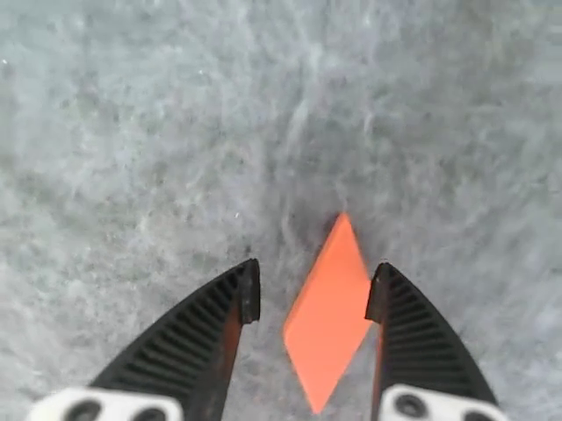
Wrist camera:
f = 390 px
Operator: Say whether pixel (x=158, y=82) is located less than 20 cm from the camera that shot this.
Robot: Yep.
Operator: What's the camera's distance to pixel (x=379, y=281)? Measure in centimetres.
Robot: Approx. 11.6 cm.
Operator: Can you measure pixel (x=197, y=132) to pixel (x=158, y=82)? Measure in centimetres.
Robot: Approx. 1.8 cm.
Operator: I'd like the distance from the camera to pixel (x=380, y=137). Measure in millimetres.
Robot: Approx. 127 mm.
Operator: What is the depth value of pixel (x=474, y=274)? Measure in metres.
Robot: Approx. 0.144 m.
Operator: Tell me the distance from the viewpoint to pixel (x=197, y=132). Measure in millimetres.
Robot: Approx. 124 mm.
